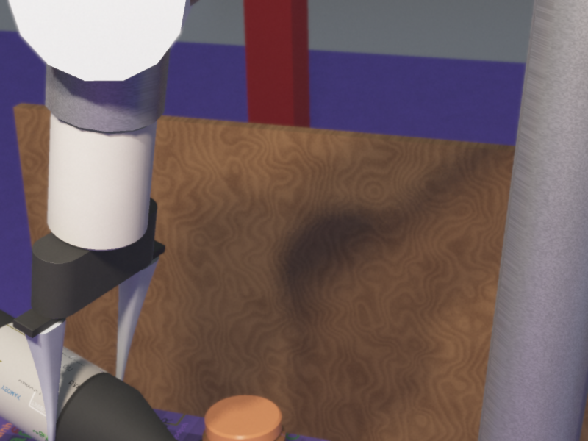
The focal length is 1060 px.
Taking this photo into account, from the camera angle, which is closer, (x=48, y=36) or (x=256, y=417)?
(x=48, y=36)

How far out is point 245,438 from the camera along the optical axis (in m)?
0.88

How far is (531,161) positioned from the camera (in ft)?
1.96

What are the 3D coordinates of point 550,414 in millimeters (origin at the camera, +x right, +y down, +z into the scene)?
(157, 118, 648)

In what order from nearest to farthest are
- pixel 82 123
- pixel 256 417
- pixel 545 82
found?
pixel 82 123, pixel 545 82, pixel 256 417

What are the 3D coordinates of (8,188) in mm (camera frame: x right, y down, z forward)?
(-1015, -114, 3771)

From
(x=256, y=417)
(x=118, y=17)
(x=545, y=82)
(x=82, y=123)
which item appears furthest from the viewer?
(x=256, y=417)

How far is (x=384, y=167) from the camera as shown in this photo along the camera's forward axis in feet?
4.26

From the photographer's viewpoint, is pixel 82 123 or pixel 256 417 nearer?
pixel 82 123

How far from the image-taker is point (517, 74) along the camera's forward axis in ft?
16.45

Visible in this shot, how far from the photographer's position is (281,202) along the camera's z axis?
1.37m

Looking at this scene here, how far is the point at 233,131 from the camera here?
1.35m

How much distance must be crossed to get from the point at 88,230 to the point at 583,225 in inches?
10.89

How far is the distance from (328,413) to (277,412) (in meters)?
0.56

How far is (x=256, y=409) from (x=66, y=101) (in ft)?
1.48

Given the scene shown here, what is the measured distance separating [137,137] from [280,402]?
98.0 centimetres

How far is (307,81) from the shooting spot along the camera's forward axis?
3.68 meters

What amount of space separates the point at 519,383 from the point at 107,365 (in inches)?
40.01

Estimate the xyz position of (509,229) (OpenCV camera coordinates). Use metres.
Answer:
(0.128, 0.005, 0.628)

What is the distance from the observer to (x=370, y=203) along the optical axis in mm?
1325

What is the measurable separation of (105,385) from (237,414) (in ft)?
0.86

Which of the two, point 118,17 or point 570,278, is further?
point 570,278

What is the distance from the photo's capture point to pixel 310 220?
1.36m
